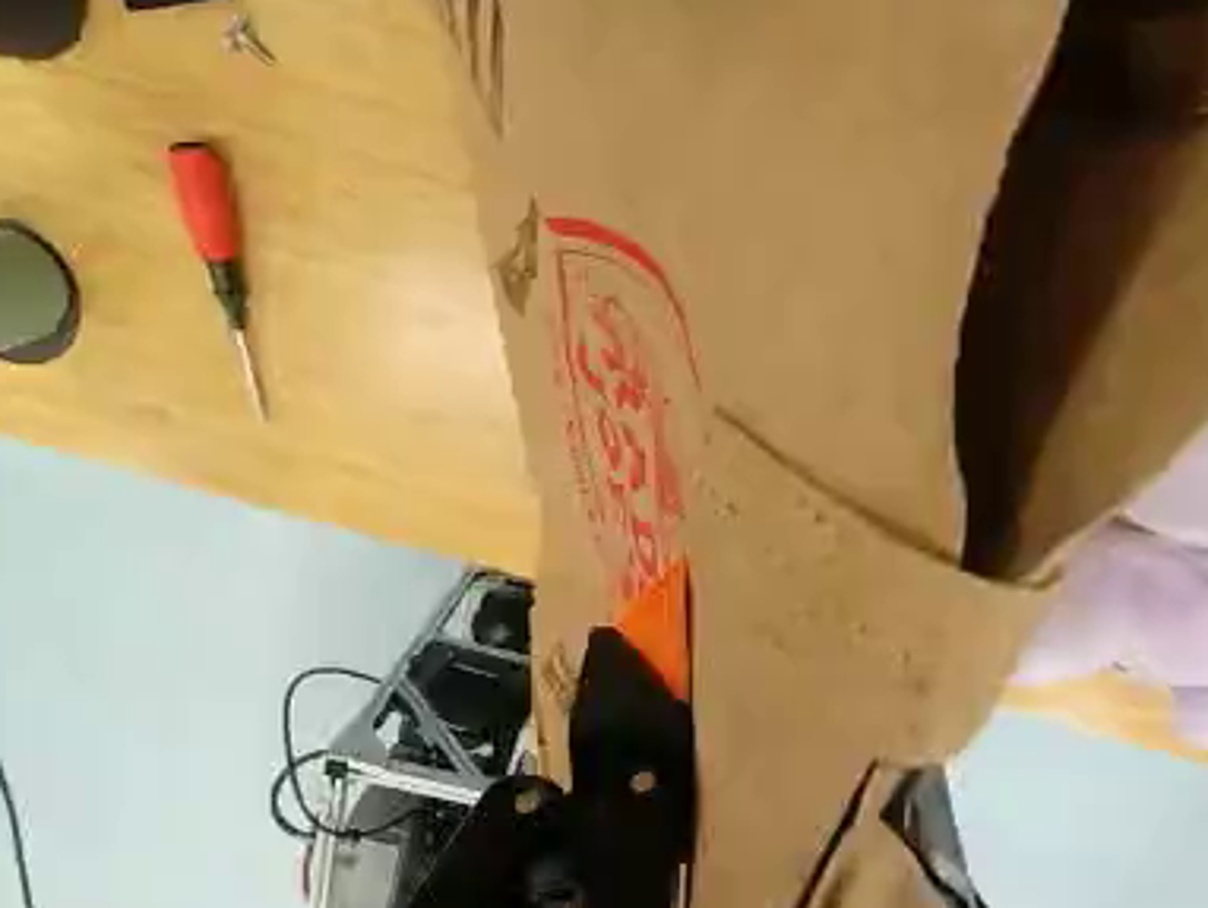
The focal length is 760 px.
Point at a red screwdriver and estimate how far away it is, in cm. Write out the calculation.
Location: (203, 185)
Edge pixels: (194, 143), (253, 409)
Span in the image = √((253 - 194)² + (409 - 143)²) = 272 px
Physical span ≈ 16.4 cm
Depth = focal length × physical span / span in the image = 760 × 16.4 / 272 = 45.8 cm
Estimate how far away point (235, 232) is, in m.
0.46
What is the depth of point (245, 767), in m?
1.47
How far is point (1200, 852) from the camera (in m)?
1.50
